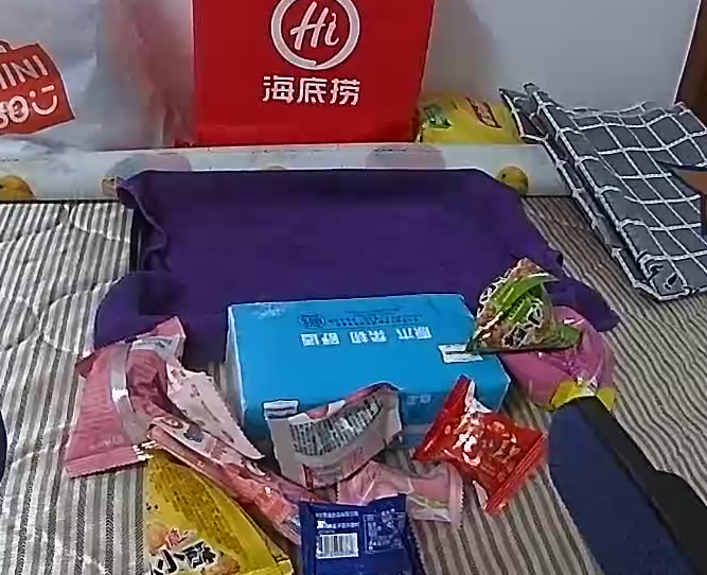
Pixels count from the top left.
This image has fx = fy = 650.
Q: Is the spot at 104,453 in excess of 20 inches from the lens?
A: no
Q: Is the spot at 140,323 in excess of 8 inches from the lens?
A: yes
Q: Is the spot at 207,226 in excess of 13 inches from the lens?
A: yes
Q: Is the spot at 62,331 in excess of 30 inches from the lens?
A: no
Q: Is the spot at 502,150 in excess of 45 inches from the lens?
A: no
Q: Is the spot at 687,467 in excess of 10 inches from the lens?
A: yes
